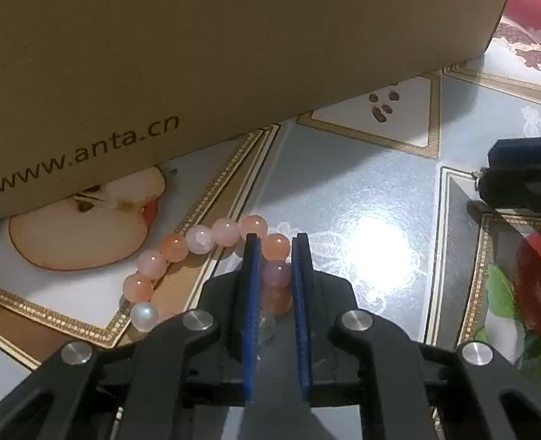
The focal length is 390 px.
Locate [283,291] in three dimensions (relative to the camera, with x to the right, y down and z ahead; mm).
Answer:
(4, 23, 124)

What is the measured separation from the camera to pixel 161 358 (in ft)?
0.236

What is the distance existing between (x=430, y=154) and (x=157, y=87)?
0.394 feet

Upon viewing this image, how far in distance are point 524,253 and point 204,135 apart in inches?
5.58

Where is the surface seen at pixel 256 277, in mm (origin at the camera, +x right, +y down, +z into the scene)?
(-4, 15, 101)

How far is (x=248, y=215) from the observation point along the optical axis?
14.5 cm

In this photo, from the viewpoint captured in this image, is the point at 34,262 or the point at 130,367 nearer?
the point at 130,367

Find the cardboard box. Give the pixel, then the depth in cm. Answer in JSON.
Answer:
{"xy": [179, 20], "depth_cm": 10.3}

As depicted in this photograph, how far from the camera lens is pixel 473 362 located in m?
0.067

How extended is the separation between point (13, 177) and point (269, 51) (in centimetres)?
10.6

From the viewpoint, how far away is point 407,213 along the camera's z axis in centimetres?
14.7

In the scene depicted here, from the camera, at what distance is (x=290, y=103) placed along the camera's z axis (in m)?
0.162

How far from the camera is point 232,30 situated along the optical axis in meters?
0.116

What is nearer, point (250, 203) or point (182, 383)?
point (182, 383)

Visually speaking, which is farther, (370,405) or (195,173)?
(195,173)

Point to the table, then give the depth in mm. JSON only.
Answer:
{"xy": [370, 205], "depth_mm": 149}

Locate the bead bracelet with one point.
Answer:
(205, 262)

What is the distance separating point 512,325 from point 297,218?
93 mm

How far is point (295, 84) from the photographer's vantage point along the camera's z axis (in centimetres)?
15.3

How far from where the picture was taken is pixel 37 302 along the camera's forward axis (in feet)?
0.395
